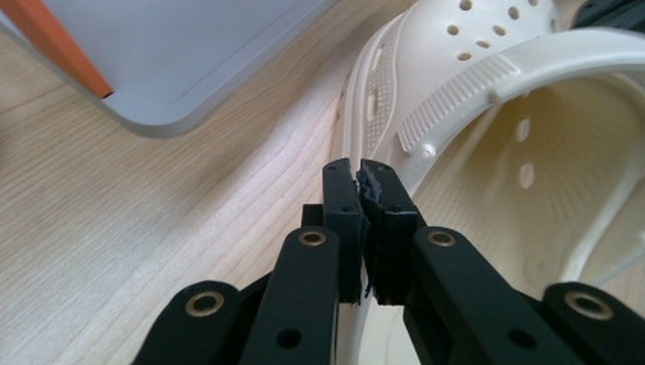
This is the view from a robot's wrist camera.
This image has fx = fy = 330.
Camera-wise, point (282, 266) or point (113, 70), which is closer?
point (282, 266)
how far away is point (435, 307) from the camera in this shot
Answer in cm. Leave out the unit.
6.2
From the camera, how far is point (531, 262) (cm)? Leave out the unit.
17.1
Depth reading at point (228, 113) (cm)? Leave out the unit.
17.4
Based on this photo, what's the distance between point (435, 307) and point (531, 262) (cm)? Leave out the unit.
14.1
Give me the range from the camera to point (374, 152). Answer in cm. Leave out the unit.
12.2
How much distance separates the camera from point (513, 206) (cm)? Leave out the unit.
17.9
